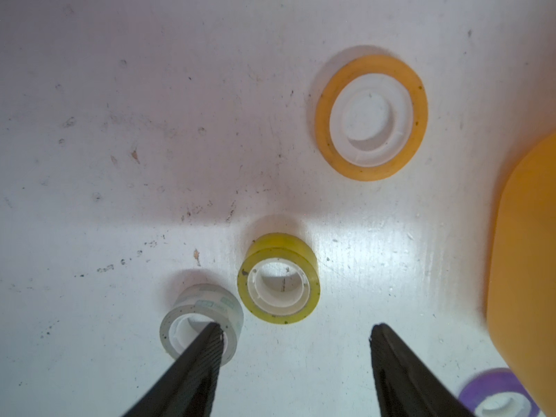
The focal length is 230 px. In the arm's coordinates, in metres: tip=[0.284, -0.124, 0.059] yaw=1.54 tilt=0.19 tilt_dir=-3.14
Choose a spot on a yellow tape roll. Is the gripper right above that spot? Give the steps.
Yellow tape roll: at (277, 280)
Where the gripper would land: (295, 267)
Offset right in the picture ≈ -0.012 m
Offset up in the picture ≈ -0.008 m
Picture right, in the arm's axes = (cos(yaw), sin(yaw)) = (cos(1.54), sin(1.54)) = (0.031, 1.000)
Picture up, in the arm's axes = (-sin(yaw), cos(yaw)) = (-1.000, 0.031)
Move = offset right × picture right + offset up × picture up = -0.012 × (0.031, 1.000) + (-0.008) × (-1.000, 0.031) = (0.008, -0.012) m
New position = tip + move = (0.284, -0.124) + (0.008, -0.012) = (0.292, -0.136) m
Distance to move = √(0.008² + (-0.012)²) = 0.014 m
Lined up (within 0.02 m)? 0.014 < 0.02, so yes
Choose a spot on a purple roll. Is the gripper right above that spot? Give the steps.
Purple roll: at (497, 381)
Where the gripper would land: (295, 267)
Offset right in the picture ≈ 0.142 m
Offset up in the picture ≈ -0.083 m
Picture right, in the arm's axes = (cos(yaw), sin(yaw)) = (cos(1.54), sin(1.54)) = (0.031, 1.000)
Picture up, in the arm's axes = (-sin(yaw), cos(yaw)) = (-1.000, 0.031)
Move = offset right × picture right + offset up × picture up = 0.142 × (0.031, 1.000) + (-0.083) × (-1.000, 0.031) = (0.087, 0.139) m
New position = tip + move = (0.284, -0.124) + (0.087, 0.139) = (0.371, 0.015) m
Distance to move = √(0.087² + 0.139²) = 0.164 m
Lined up (within 0.02 m)? 0.164 ≥ 0.02, so no
